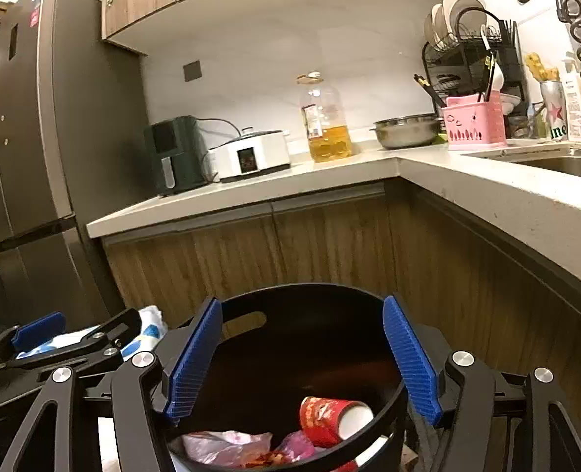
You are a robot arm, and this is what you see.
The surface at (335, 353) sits 32.3 cm from the camera.
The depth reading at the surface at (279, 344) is 34.1 cm.
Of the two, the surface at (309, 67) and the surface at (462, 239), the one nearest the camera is the surface at (462, 239).
